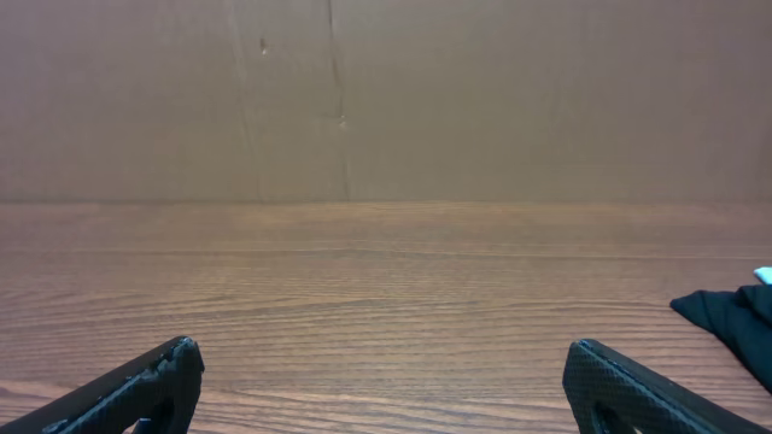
Operator: What is the separation between the fingertips and the dark fabric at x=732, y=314? [cm]
Robot: 39.2 centimetres
